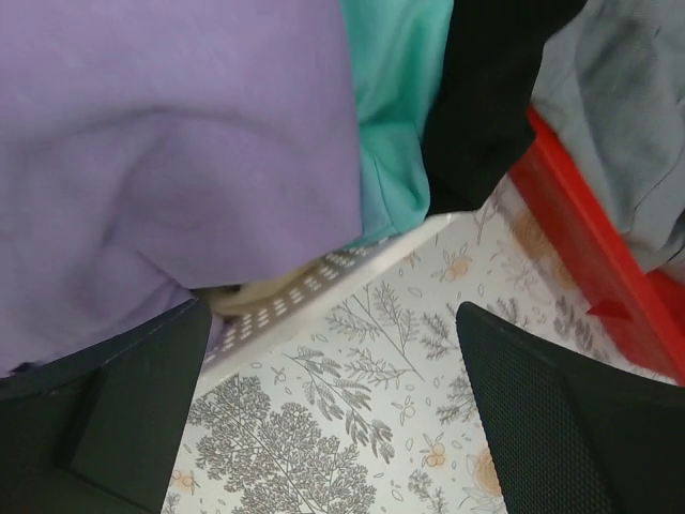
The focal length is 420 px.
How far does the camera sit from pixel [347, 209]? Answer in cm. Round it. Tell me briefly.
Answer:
Estimated at 22 centimeters.
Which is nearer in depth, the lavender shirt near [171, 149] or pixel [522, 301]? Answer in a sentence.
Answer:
The nearer one is the lavender shirt near [171, 149].
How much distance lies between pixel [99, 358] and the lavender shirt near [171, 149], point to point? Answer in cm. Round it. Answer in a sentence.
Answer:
The distance is about 9 centimeters.
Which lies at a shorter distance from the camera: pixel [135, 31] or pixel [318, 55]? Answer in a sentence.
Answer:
I'd say pixel [135, 31].
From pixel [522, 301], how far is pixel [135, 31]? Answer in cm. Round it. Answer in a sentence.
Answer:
They're about 30 centimeters apart.
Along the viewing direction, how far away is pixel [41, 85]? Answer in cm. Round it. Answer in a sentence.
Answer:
It's 13 centimeters away.
